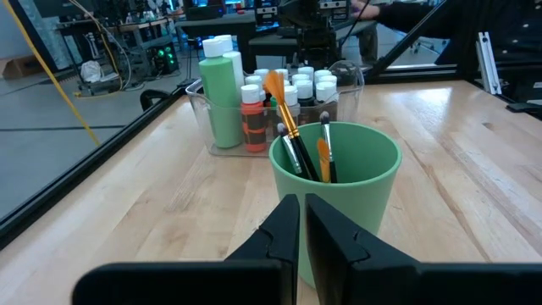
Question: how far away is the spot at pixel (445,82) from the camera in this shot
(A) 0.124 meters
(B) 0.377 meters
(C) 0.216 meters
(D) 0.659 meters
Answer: (D)

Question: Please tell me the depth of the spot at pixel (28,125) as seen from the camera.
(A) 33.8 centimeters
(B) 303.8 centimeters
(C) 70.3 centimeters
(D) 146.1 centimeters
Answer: (B)

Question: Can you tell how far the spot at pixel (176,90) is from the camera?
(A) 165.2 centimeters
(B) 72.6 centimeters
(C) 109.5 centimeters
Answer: (B)

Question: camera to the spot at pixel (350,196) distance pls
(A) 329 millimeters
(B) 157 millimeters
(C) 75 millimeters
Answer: (B)

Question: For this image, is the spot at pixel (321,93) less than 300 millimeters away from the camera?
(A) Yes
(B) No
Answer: (B)

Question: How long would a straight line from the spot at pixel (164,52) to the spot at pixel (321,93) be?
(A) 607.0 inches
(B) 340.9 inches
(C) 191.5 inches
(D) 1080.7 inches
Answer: (C)

